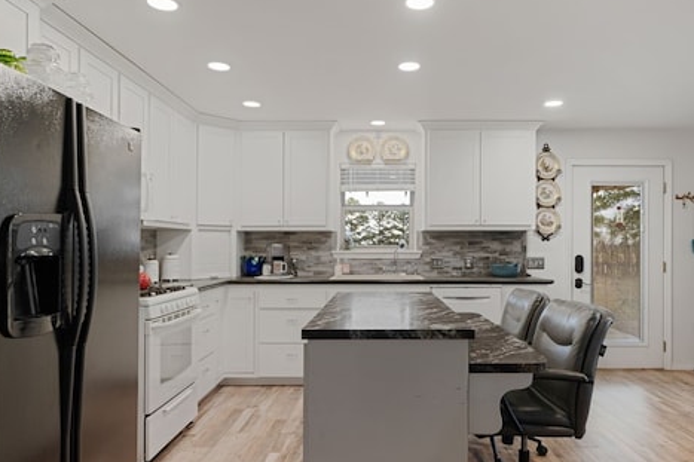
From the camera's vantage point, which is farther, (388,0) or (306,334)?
(388,0)

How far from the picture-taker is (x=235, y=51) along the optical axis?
316 cm

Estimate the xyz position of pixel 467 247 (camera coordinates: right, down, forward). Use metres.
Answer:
(1.27, 0.17, 5.12)

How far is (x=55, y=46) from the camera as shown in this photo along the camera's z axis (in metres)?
2.70

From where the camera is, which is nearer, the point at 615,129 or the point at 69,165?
the point at 69,165

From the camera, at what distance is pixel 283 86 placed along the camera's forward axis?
3836 millimetres

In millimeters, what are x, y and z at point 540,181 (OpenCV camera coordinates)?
(2001, -505, 4994)

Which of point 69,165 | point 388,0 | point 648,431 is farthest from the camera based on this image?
point 648,431

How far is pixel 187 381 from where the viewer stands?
3.39 metres

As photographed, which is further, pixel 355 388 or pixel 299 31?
pixel 299 31

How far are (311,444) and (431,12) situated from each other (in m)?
2.12

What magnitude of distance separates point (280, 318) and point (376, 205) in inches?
62.0

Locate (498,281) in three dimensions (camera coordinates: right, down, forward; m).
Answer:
(1.40, 0.47, 4.45)

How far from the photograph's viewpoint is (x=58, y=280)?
1689 mm

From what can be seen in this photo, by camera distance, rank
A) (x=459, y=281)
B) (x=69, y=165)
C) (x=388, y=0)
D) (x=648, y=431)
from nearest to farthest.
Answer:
(x=69, y=165) → (x=388, y=0) → (x=648, y=431) → (x=459, y=281)

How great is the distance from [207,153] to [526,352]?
371 cm

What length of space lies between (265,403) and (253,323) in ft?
2.62

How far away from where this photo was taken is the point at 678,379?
4472mm

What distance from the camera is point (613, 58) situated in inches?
120

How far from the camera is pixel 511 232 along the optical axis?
509cm

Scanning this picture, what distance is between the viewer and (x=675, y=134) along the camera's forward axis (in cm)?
491

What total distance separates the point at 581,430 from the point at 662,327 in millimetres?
3630

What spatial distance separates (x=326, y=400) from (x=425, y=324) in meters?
0.48
